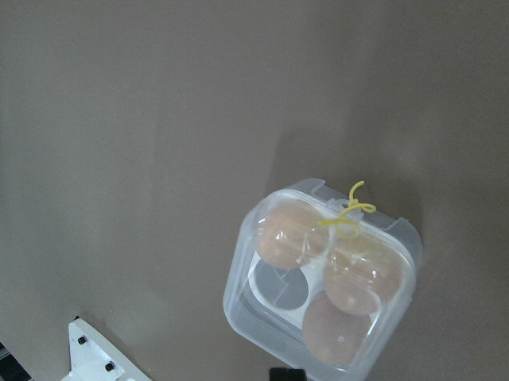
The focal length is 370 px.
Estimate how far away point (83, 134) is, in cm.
39.5
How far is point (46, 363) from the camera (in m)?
0.690
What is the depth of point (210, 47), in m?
0.271
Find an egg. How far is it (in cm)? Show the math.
Position in the image: (335, 333)
Endpoints: (304, 317), (359, 346)
Size in pixels = sqrt((359 - 304)^2 + (346 - 317)^2) = 62 px
True size: about 3.6 cm
Distance = focal length * true size / size in pixels = 370 * 3.6 / 62 = 21.5 cm
